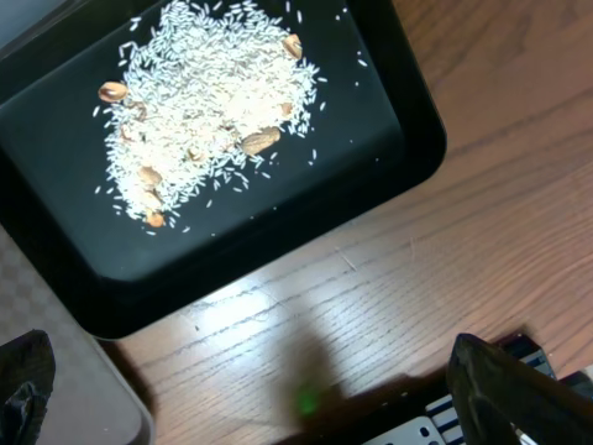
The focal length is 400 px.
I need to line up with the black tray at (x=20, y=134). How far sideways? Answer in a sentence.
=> Measured left/right from the fingertips, the black tray at (x=20, y=134) sits 15.8 cm to the left.
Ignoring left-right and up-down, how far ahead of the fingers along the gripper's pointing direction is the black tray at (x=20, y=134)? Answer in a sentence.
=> For the fingertips to be even with the black tray at (x=20, y=134), the arm must advance 20.3 cm.
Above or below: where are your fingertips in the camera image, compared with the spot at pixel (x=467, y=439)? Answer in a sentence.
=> In the camera image, the fingertips are above the spot at pixel (x=467, y=439).
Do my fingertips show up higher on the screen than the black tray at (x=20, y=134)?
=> No.
